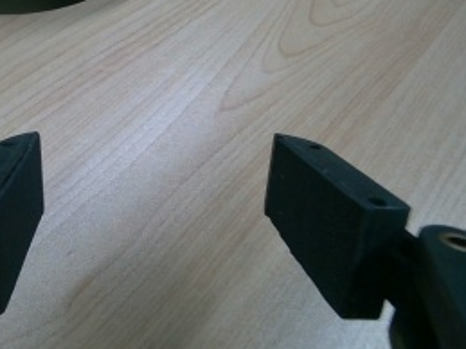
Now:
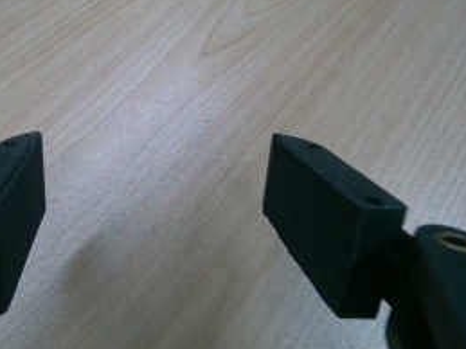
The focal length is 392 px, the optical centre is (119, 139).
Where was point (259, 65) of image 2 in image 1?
[276, 125]
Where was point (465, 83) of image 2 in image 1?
out of view
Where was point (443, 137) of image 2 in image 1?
[453, 212]
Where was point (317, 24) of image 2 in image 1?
[332, 86]
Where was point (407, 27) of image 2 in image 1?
[418, 96]
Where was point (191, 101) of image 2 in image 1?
[209, 158]
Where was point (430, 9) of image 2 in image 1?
[440, 79]
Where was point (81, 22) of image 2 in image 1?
[102, 68]
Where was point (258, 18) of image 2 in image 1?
[275, 76]
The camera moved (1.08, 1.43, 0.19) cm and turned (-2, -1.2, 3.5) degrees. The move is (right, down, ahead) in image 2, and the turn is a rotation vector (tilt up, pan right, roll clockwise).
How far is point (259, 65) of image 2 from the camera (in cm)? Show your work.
Same point in image 1: (276, 125)
Lens distortion: small
With the camera's turn undone = (276, 125) rotated by (2, 1.2, -3.5) degrees = (284, 101)
Shift in y = 101 - 65 = 36 px
Pixels from centre = 101 - 139 = -38 px
Depth = (focal length × move down - pixels from centre × move ahead) / shift = (392 × 1.43 - (-38) × 0.19) / 36 = (560.56 - (-7.22)) / 36 = 567.78 / 36 = 15.8 cm
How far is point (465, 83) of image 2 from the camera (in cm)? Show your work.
Same point in image 1: out of view, so can't triangulate
Estimated depth ≈ 14.4 cm
